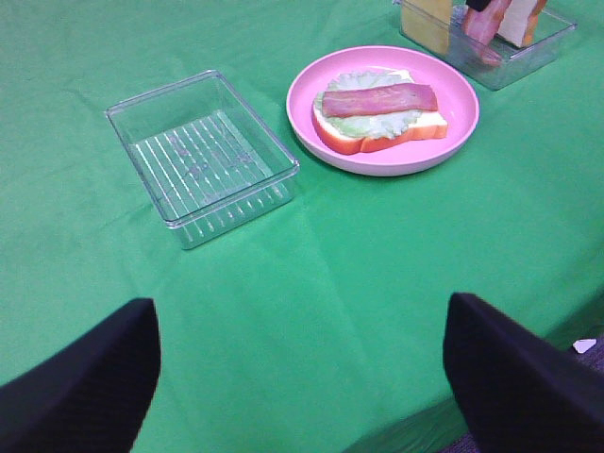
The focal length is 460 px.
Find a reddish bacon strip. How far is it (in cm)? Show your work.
Position in the image: (401, 96)
Edge pixels: (322, 104), (435, 95)
Apparent size = √((435 - 322)² + (104 - 95)²) = 113 px
True size ≈ 12.6 cm
Depth = focal length · true size / apparent size = 460 · 12.6 / 113 = 51.3 cm
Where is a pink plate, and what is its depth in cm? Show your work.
Position in the image: (408, 158)
Edge pixels: (287, 110), (478, 110)
Apparent size = 478 - 287 = 191 px
True size ≈ 20.7 cm
Depth = focal length · true size / apparent size = 460 · 20.7 / 191 = 49.9 cm
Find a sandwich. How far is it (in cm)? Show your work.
Position in the image: (370, 110)
Edge pixels: (312, 121), (435, 97)
Apparent size = √((435 - 312)² + (121 - 97)²) = 125 px
True size ≈ 14.0 cm
Depth = focal length · true size / apparent size = 460 · 14.0 / 125 = 51.5 cm
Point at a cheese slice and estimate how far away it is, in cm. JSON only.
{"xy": [427, 28], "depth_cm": 61.1}
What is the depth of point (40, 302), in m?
0.41
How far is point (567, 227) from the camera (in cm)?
43.9
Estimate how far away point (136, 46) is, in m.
0.67
